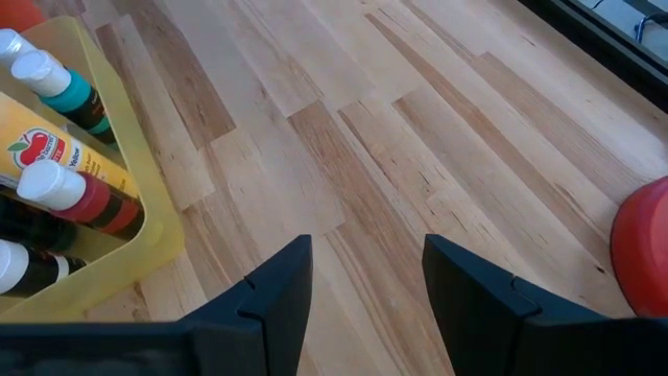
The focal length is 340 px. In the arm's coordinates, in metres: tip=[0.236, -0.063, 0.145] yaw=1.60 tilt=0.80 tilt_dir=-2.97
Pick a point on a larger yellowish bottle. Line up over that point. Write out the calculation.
Larger yellowish bottle: pixel (33, 140)
Spot straight below the gripper: (385, 300)
Error right in the picture: about -0.211 m
Error up in the picture: about 0.084 m
Picture right, in the arm's axes = (cos(yaw), sin(yaw)) = (cos(1.60), sin(1.60)) = (-0.029, 1.000)
Picture up, in the arm's axes = (-sin(yaw), cos(yaw)) = (-1.000, -0.029)
Move = error right * picture right + error up * picture up = -0.211 * (-0.029, 1.000) + 0.084 * (-1.000, -0.029) = (-0.078, -0.213) m
New position = tip + move = (0.236, -0.063) + (-0.078, -0.213) = (0.158, -0.276) m
Length of the move = sqrt((-0.078)^2 + (-0.213)^2) = 0.227 m
Lined up before moving (within 0.02 m)? 0.227 >= 0.02, so no
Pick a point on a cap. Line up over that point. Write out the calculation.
Cap: pixel (52, 186)
Spot straight below the gripper: (385, 300)
Error right in the picture: about -0.193 m
Error up in the picture: about 0.056 m
Picture right, in the arm's axes = (cos(yaw), sin(yaw)) = (cos(1.60), sin(1.60)) = (-0.029, 1.000)
Picture up, in the arm's axes = (-sin(yaw), cos(yaw)) = (-1.000, -0.029)
Move = error right * picture right + error up * picture up = -0.193 * (-0.029, 1.000) + 0.056 * (-1.000, -0.029) = (-0.050, -0.195) m
New position = tip + move = (0.236, -0.063) + (-0.050, -0.195) = (0.186, -0.258) m
Length of the move = sqrt((-0.050)^2 + (-0.195)^2) = 0.201 m
Lined up before moving (within 0.02 m)? 0.201 >= 0.02, so no
